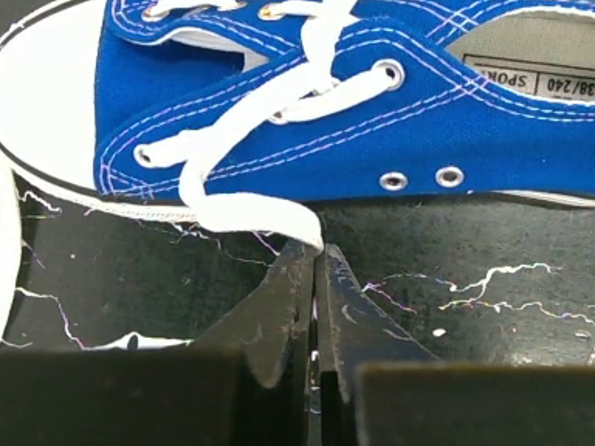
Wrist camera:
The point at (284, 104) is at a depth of 17.0 cm.
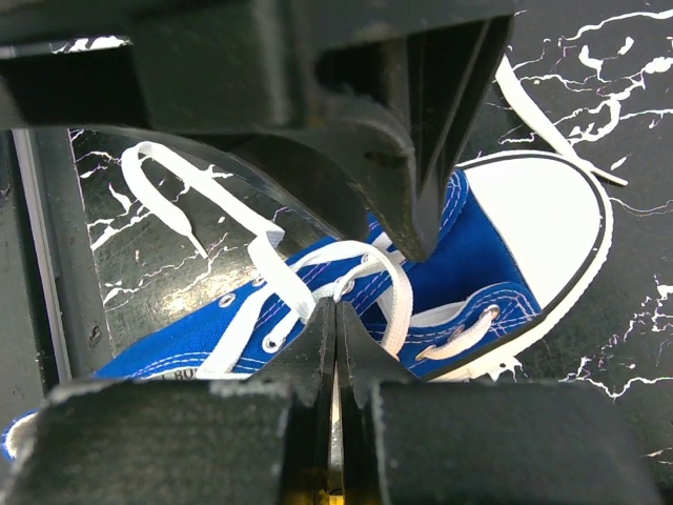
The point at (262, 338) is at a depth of 15.8 cm.
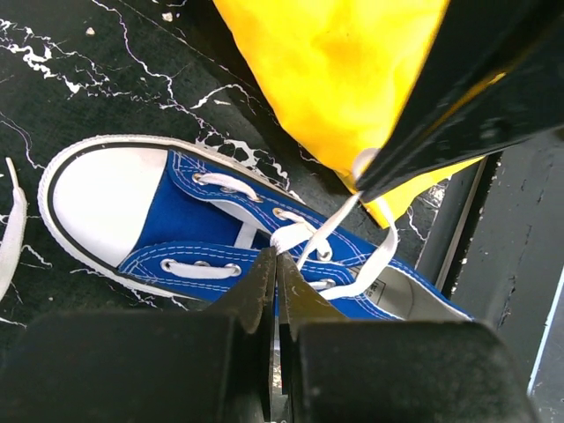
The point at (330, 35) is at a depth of 23.5 cm.
